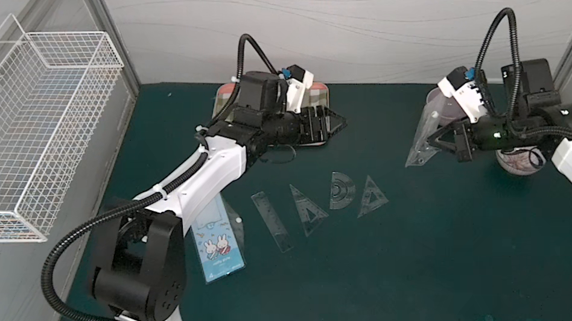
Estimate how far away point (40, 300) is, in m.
0.84
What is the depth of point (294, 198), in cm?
101.6
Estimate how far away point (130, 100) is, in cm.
124.8
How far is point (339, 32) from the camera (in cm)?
115.4
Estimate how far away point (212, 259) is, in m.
0.91
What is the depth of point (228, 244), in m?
0.93
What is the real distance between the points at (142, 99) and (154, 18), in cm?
24.8
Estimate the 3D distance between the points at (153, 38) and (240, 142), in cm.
63.1
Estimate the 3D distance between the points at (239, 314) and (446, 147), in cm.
51.8
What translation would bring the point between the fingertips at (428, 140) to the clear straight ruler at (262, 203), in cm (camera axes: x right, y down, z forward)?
-33.3, 14.9, 21.5
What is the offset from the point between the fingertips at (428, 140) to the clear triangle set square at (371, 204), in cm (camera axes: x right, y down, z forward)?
-8.2, 15.2, 21.4
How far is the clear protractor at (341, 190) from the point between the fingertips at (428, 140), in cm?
30.5
